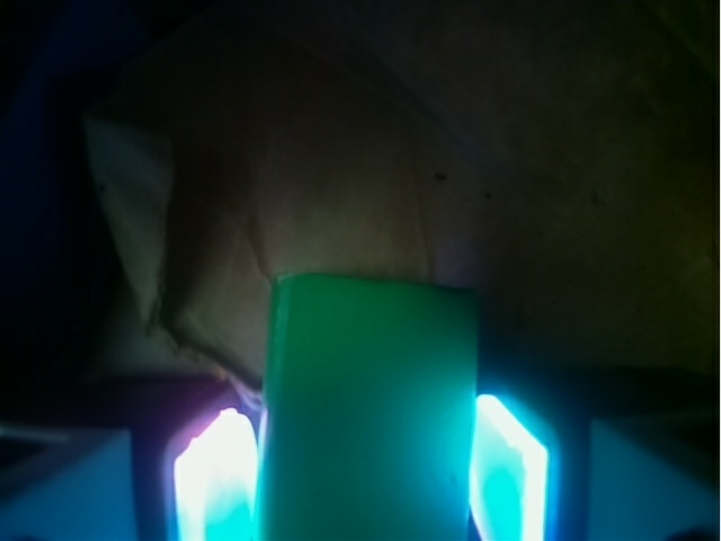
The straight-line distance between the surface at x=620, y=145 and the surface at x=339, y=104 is 2.3 in.
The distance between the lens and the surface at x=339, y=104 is 3.0 in.
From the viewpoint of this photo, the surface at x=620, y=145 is 2.9 in away.
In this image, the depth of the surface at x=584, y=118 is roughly 2.9 in.
